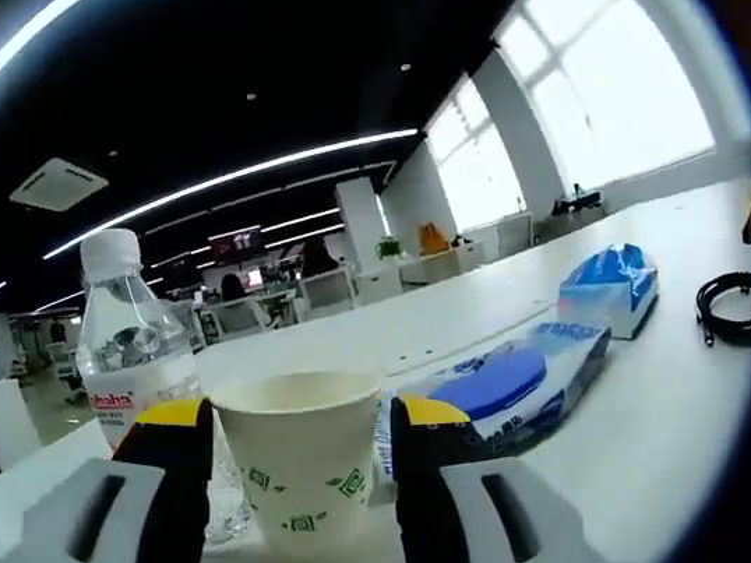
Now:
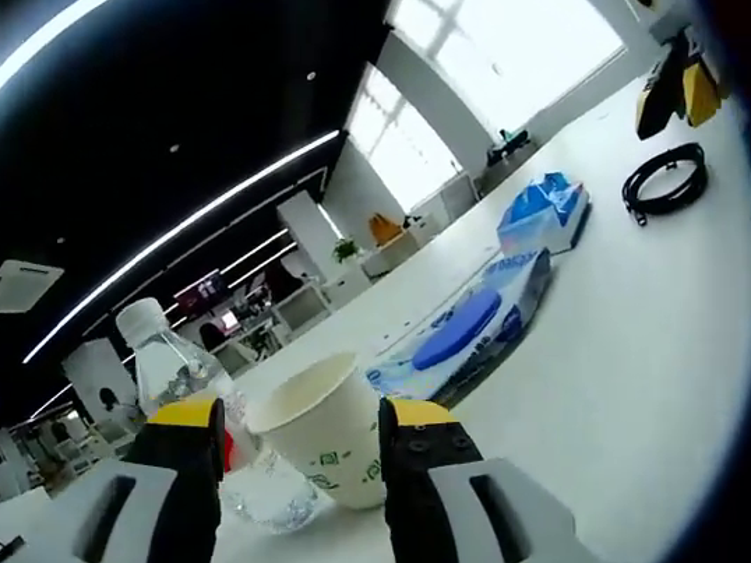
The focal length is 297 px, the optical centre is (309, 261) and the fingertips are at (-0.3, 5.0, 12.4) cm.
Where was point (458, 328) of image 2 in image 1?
[487, 392]
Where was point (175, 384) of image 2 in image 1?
[106, 347]
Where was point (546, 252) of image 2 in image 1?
[608, 333]
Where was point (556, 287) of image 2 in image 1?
[605, 379]
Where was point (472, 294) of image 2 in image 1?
[512, 349]
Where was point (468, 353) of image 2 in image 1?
[491, 428]
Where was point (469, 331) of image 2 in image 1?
[499, 401]
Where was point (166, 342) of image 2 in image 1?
[127, 293]
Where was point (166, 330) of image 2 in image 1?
[134, 276]
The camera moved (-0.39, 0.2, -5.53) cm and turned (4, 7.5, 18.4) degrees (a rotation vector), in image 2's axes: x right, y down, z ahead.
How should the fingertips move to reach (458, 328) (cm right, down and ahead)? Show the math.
In image 1: (487, 392)
Lens distortion: too large to triangulate
Depth by eye: about 23.5 cm
Right of the camera: about 13.3 cm
Down from the camera: about 6.0 cm
Offset = (right, down, depth) - fingertips = (13.3, 6.0, 23.5) - (-0.3, 5.0, 12.4) = (13.6, 1.0, 11.1) cm
Is that point where the fingertips would close? no
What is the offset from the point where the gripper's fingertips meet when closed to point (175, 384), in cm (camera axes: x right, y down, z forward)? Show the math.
In image 1: (106, 347)
Lens distortion: too large to triangulate
Depth by eye: about 14.1 cm
Right of the camera: about -7.4 cm
Down from the camera: about 6.8 cm
Offset = (right, down, depth) - fingertips = (-7.4, 6.8, 14.1) - (-0.3, 5.0, 12.4) = (-7.1, 1.8, 1.7) cm
Is that point where the fingertips would close? no
